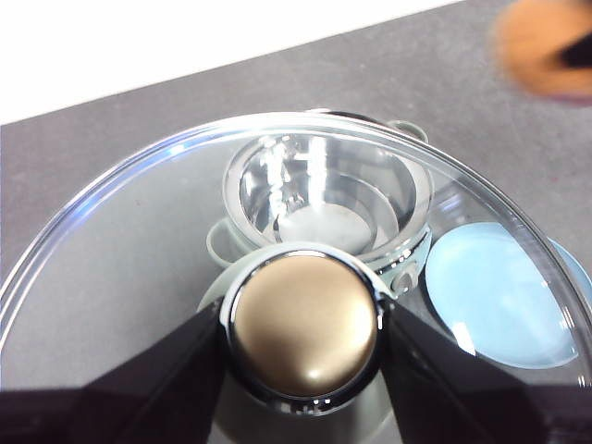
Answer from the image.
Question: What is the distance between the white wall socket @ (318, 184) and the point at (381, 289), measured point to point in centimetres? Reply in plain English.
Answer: I can't answer that: there isn't a white wall socket in the photo.

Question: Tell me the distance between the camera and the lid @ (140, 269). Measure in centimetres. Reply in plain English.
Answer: The depth is 55.7 cm.

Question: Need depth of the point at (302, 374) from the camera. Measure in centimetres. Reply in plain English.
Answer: Somewhere near 9.9 cm.

